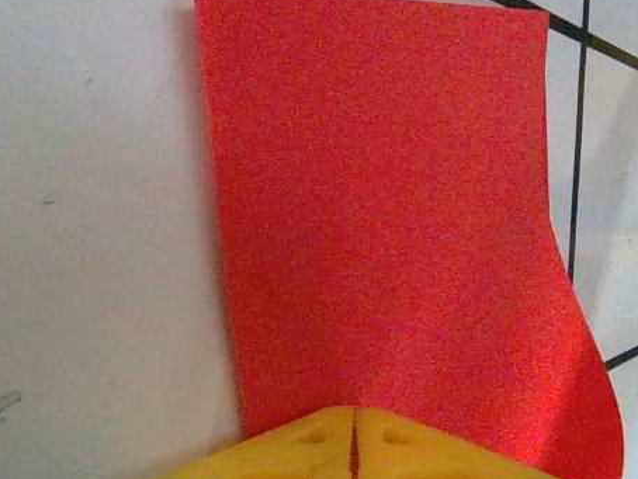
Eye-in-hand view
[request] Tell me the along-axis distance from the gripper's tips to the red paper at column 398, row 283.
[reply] 17mm from the fingertips.
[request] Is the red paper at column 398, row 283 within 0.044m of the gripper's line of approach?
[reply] yep
